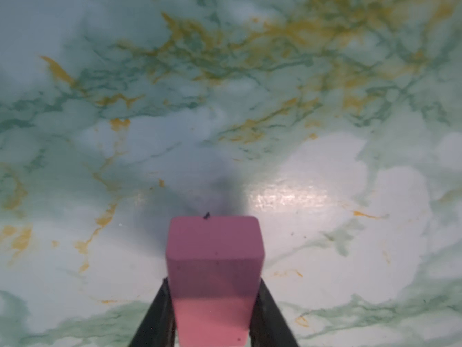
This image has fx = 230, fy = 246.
pre-approach end effector alignment for the small pink block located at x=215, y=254: right: 0.002 m; up: 0.035 m
